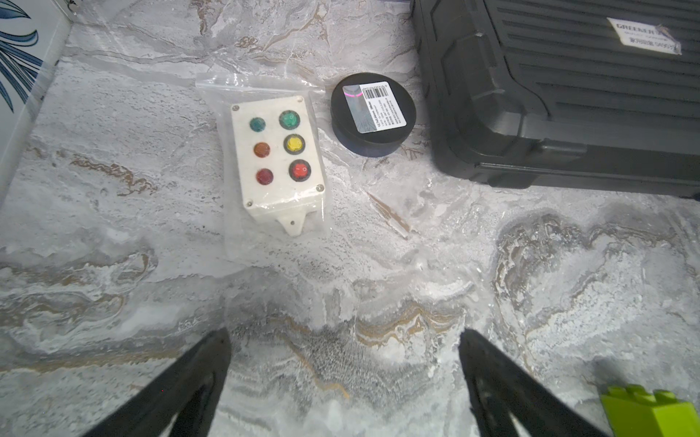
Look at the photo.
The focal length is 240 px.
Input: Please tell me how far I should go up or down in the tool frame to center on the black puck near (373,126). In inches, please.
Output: It's 1.9 inches up in the gripper's frame.
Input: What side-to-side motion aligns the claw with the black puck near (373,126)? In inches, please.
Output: Something like 1.0 inches to the right.
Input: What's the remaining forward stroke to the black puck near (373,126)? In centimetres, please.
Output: Something like 16.8 centimetres.
